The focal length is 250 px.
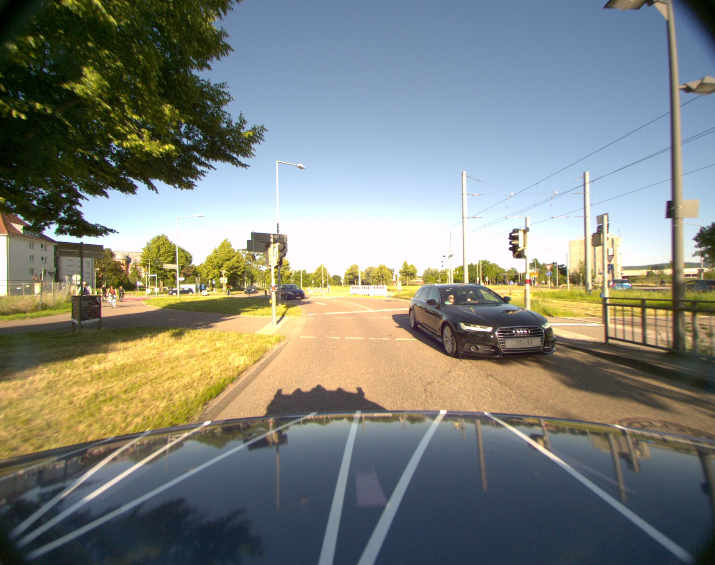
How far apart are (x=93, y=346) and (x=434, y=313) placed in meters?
9.08

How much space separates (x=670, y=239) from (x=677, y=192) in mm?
753

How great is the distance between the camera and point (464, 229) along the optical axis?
660 inches

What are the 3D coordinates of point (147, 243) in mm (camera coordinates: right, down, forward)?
(-41314, -8129, 49192)

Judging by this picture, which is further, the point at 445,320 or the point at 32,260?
the point at 32,260

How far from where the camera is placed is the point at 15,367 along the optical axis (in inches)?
195

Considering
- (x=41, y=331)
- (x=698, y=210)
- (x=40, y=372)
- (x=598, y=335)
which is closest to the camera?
(x=698, y=210)

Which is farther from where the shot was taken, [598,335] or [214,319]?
[214,319]

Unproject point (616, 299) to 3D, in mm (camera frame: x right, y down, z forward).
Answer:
(15010, 816, 14657)

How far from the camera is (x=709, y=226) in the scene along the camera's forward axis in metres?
28.2

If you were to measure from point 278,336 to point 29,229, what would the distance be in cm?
730

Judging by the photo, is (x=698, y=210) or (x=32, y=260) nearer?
(x=698, y=210)

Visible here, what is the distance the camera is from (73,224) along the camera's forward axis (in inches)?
286

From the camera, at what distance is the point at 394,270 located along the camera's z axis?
116ft

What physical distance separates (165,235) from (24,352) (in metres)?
57.6

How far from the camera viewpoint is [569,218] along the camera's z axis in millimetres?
17011

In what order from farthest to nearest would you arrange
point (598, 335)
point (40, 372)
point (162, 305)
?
point (162, 305) > point (598, 335) > point (40, 372)

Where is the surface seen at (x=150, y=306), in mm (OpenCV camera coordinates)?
(-17004, 1684, 20451)

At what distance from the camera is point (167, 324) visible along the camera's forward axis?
11.1m

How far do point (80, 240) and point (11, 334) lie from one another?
4.74m

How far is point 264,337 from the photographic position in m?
7.54

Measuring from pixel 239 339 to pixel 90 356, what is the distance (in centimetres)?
318

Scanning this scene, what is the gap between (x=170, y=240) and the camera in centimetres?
5125
